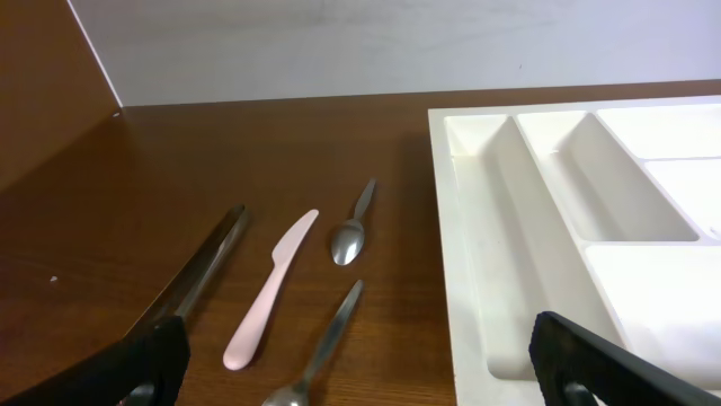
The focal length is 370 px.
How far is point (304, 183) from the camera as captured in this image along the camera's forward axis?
1.387 feet

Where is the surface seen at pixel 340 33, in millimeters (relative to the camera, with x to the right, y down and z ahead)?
(-30, -257, 550)

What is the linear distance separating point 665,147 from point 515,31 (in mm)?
250

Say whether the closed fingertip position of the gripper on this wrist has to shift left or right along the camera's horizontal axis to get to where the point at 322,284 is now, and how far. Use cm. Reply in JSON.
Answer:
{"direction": "left", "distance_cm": 3.1}

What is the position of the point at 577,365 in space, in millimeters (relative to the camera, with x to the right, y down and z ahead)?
(46, 34, 76)

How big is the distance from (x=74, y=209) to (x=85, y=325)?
0.644 ft

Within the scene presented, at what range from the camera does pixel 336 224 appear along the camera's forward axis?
1.186 ft

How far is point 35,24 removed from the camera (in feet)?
1.680

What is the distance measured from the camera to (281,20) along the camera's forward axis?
0.548 meters

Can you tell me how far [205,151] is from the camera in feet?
1.663

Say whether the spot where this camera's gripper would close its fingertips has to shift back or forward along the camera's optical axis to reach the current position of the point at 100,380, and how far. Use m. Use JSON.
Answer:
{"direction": "back", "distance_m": 0.030}

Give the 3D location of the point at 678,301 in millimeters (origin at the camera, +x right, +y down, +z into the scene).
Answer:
(226, 70, 257)

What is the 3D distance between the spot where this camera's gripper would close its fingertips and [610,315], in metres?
0.181

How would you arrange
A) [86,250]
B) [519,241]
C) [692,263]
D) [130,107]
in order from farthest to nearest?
[130,107] → [86,250] → [519,241] → [692,263]

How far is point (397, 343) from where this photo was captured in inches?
10.16

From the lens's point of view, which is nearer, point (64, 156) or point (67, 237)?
point (67, 237)

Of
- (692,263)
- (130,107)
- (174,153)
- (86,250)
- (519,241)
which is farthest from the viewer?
(130,107)

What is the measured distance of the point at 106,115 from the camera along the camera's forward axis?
63.2 cm

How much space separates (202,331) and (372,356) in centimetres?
13.4

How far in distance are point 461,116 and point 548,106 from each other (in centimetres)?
9.8

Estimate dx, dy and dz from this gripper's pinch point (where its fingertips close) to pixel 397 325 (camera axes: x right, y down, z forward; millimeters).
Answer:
(28, 55, 173)

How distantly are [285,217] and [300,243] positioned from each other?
0.045m

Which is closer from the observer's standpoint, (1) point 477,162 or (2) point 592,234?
(2) point 592,234

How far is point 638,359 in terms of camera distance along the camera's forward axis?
66 mm

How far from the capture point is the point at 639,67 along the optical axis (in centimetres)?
53.5

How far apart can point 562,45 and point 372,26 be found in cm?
27.9

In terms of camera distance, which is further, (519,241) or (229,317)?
(519,241)
